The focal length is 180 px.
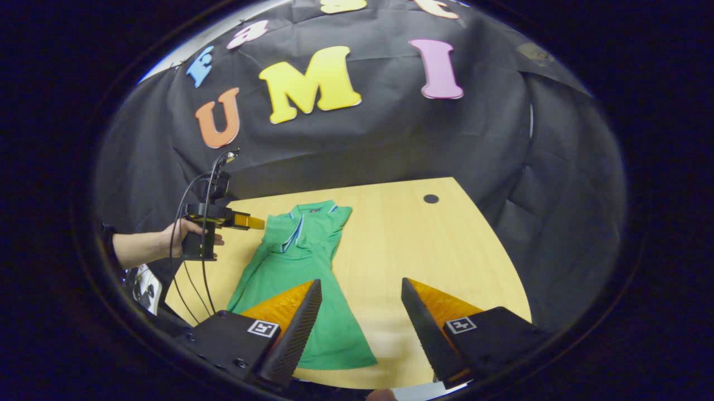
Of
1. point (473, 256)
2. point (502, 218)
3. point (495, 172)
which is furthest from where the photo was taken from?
point (502, 218)

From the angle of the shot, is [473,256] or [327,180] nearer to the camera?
[473,256]

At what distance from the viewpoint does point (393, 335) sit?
23.2 centimetres

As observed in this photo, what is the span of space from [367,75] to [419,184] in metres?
0.497

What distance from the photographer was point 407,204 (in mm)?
564

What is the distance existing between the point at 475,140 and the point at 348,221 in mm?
579

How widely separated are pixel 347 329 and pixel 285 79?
0.844 metres

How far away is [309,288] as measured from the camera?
124 millimetres

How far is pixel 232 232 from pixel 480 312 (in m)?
0.771

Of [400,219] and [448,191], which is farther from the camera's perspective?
[448,191]

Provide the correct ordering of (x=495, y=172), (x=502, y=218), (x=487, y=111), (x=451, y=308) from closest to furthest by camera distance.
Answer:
1. (x=451, y=308)
2. (x=487, y=111)
3. (x=495, y=172)
4. (x=502, y=218)

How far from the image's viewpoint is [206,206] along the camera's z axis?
0.221 metres

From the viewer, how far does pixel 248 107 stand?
520 mm

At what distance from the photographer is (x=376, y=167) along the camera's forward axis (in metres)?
0.674

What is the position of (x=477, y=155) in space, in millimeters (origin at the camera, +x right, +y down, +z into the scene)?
(469, -223, 564)

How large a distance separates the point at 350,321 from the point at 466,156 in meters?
0.705

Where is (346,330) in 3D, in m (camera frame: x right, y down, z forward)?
(-0.021, 0.264, 0.254)

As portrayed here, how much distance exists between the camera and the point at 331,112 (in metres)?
0.541

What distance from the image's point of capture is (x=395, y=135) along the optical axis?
575 mm

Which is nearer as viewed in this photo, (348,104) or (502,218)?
(348,104)

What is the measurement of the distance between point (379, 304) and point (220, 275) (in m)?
0.475

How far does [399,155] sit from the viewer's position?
2.056 feet

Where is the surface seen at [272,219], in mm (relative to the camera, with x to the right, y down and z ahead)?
(-314, 59, 606)
